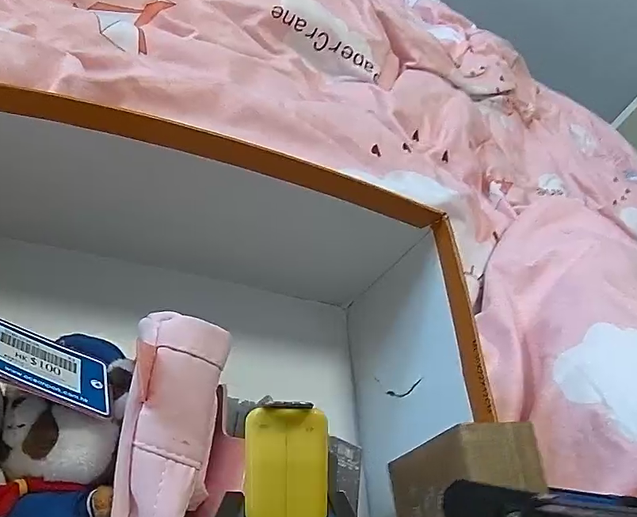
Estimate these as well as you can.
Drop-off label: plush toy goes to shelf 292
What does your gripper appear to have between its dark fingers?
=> A yellow object with rounded top corners appears to be between my fingers.
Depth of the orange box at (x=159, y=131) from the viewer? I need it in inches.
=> Approximately 11 inches.
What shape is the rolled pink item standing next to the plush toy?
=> It is roughly cylindrical.
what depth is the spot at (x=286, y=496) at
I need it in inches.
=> Approximately 5 inches.
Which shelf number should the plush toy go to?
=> The plush toy should go to shelf 292.
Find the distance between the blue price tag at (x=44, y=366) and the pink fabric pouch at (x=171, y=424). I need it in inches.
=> Approximately 2 inches.
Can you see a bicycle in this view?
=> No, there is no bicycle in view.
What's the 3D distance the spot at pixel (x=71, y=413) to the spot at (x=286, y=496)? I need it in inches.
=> Approximately 5 inches.
